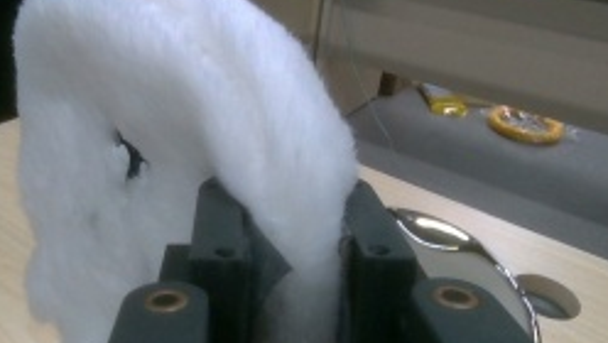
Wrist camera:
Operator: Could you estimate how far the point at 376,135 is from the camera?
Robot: Roughly 209 cm from the viewpoint.
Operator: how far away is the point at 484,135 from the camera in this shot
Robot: It's roughly 220 cm from the lens.
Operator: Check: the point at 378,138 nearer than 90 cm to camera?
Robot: No.
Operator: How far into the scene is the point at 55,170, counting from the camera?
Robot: It's 14 cm away.
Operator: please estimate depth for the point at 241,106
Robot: Looks like 9 cm.
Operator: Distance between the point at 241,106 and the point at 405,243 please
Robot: About 4 cm apart.
